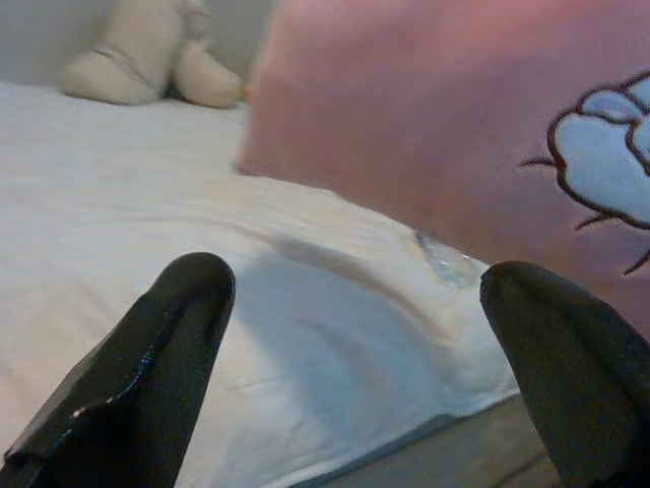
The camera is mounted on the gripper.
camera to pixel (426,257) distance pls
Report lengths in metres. Roughly 0.626 metres
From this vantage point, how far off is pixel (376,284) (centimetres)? Roughly 53.0 centimetres
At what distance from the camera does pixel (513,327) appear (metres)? Roughly 0.090 metres
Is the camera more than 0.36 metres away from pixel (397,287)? Yes
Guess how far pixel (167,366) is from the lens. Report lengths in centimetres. Roughly 6.6 centimetres
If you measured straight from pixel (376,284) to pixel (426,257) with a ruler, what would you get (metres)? Roughly 0.133 metres
